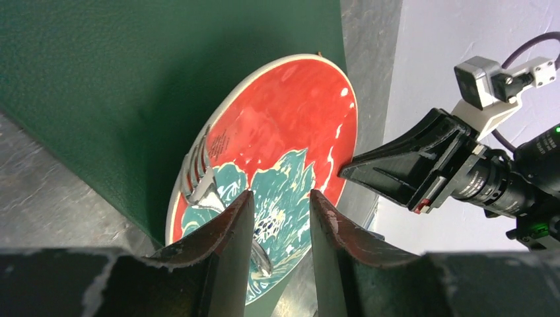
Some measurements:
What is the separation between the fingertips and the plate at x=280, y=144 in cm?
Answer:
9.3 cm
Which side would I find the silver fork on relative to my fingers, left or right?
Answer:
Left
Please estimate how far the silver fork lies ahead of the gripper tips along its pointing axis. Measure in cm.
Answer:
1.3 cm
